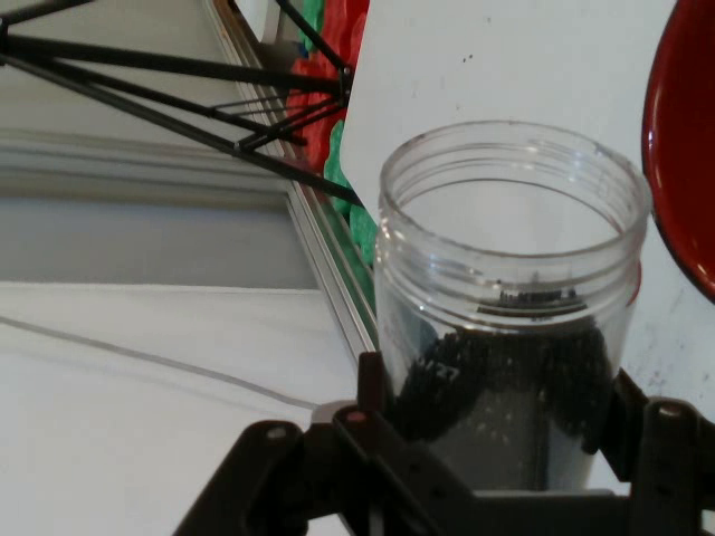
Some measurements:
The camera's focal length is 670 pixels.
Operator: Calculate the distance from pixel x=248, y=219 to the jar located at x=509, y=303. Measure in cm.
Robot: Roughly 99.2 centimetres in a straight line.
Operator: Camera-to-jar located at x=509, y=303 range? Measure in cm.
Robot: It's about 13.4 centimetres away.
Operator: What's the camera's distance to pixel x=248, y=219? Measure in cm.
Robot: 110.0 centimetres or so.
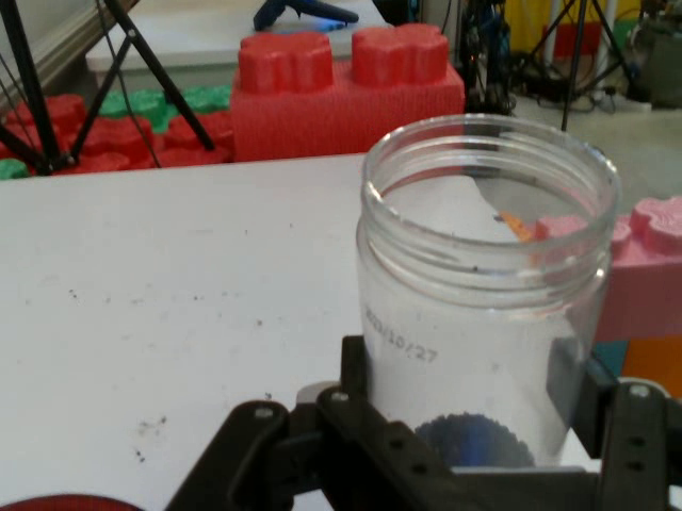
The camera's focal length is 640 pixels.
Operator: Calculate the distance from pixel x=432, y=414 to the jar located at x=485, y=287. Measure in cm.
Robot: Roughly 4.0 centimetres in a straight line.
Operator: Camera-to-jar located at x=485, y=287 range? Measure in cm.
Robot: It's about 13.0 centimetres away.
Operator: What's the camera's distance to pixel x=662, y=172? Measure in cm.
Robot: 194.7 centimetres or so.
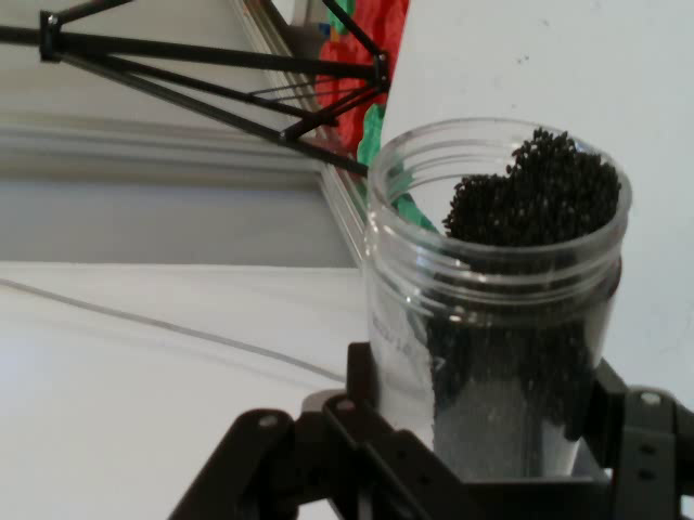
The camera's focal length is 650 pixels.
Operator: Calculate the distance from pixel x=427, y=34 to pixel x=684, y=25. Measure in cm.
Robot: Roughly 36.0 centimetres in a straight line.
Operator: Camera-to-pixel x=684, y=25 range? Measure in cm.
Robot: It's about 38.4 centimetres away.
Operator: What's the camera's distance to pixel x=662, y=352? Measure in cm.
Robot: 40.0 centimetres or so.
